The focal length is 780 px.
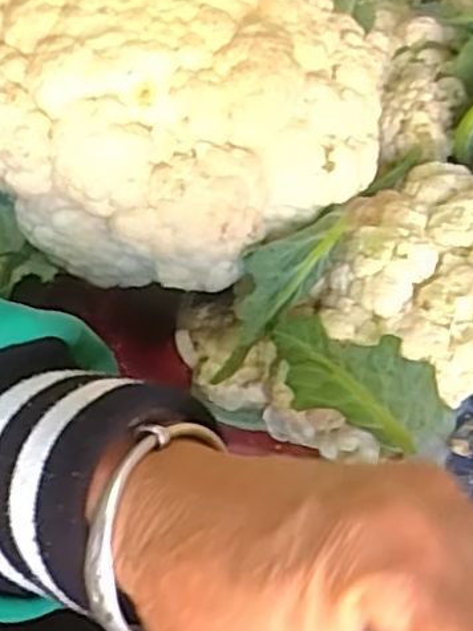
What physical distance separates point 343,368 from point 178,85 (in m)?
0.127

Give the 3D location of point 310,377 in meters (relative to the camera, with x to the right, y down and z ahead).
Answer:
(0.029, 0.025, 0.305)

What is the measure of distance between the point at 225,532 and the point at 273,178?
0.179 meters

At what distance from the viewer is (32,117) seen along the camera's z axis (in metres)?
0.310

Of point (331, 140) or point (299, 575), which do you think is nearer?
point (299, 575)

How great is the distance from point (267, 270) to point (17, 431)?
13.9 cm

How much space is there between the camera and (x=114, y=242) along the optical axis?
1.082 feet

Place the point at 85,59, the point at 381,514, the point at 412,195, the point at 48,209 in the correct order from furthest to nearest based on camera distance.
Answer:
1. the point at 412,195
2. the point at 48,209
3. the point at 85,59
4. the point at 381,514

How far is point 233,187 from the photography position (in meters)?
0.312

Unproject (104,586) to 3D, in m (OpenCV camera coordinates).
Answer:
(-0.033, 0.069, 0.197)

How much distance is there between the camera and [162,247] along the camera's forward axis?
0.313 m

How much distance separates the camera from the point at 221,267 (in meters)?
0.325

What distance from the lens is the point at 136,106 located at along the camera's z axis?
30.4 centimetres

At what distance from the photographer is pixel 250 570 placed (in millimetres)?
166

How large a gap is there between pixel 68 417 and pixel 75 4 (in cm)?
18.0

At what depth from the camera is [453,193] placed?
0.370 metres

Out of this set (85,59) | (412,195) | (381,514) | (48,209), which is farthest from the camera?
(412,195)

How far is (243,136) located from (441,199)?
0.109 meters

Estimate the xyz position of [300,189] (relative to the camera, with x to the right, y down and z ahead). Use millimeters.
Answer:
(28, -53, 330)

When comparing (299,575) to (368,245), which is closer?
(299,575)

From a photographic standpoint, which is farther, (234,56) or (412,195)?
(412,195)

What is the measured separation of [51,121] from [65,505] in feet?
0.559

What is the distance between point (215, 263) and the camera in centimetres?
32.2
